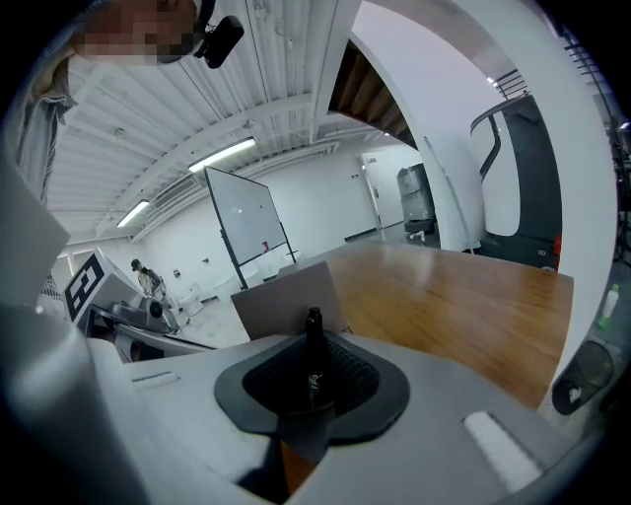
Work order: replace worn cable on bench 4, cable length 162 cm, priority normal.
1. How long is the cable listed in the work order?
162 cm
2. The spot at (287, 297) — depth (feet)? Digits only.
0.4
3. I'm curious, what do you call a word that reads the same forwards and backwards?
a palindrome
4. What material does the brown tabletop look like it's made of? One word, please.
wood
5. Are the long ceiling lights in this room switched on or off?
switched on
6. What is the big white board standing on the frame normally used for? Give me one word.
writing
